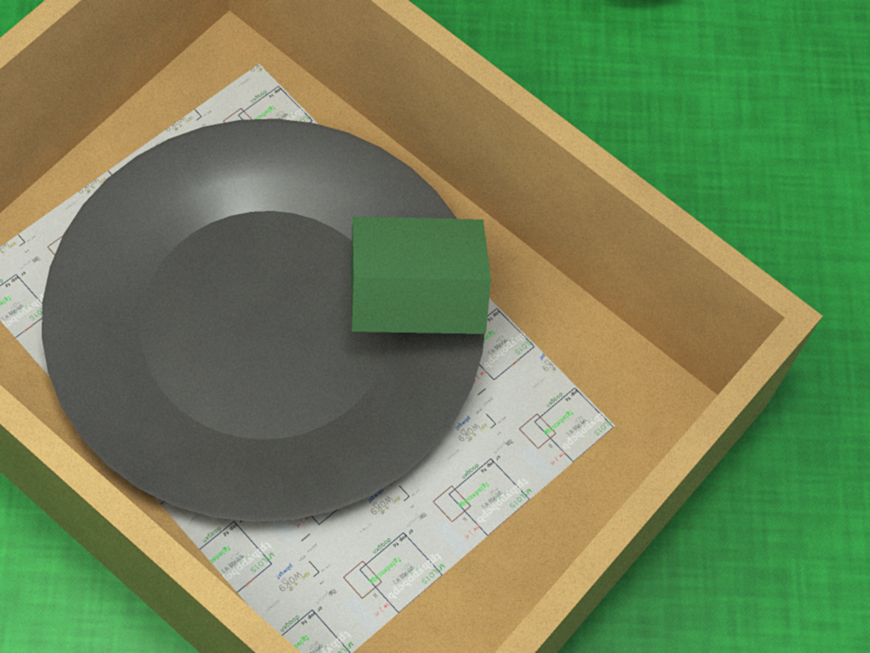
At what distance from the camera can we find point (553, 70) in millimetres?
1034

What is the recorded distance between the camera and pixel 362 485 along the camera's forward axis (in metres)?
0.900

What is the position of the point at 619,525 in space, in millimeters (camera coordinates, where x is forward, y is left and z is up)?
(796, -84, -90)

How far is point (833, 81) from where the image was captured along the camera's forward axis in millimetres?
1043

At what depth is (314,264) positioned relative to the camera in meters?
0.965

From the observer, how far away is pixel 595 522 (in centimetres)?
91.8

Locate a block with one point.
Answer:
(419,275)

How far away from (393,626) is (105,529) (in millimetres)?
166

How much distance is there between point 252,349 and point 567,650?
0.230 meters

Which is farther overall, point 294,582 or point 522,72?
point 522,72

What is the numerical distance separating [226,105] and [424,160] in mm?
119

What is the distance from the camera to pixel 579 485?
3.039ft

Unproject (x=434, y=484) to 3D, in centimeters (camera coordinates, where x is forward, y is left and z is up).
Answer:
(92.2, 0.0, -8.3)

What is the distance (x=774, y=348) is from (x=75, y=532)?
35.8 cm

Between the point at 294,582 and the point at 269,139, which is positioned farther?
the point at 269,139

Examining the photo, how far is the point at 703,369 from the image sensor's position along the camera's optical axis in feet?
3.092

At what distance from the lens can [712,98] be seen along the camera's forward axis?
3.389 feet
